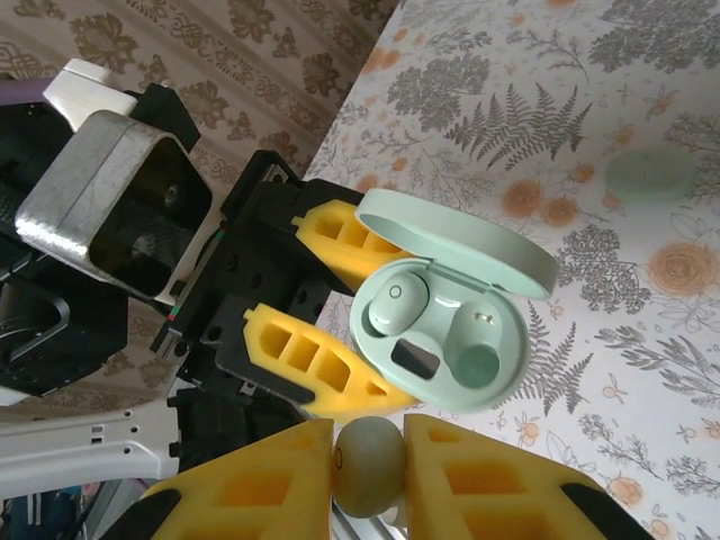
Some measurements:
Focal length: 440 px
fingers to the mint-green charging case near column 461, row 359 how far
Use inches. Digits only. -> 1.9
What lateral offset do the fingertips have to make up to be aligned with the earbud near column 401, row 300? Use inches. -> 0.4 right
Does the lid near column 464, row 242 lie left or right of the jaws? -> right
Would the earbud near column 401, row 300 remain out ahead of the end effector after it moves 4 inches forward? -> nope
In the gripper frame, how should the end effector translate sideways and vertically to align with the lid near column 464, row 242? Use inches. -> 0.9 right, 1.3 up
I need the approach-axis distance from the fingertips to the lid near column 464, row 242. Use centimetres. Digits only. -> 2.6
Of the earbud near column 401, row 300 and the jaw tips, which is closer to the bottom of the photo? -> the jaw tips
